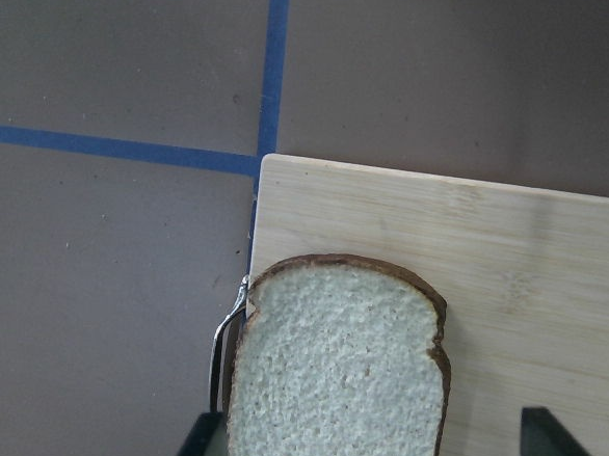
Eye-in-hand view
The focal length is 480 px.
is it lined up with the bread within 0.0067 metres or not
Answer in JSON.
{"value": false}
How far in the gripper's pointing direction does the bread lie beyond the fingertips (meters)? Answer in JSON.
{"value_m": 0.061}
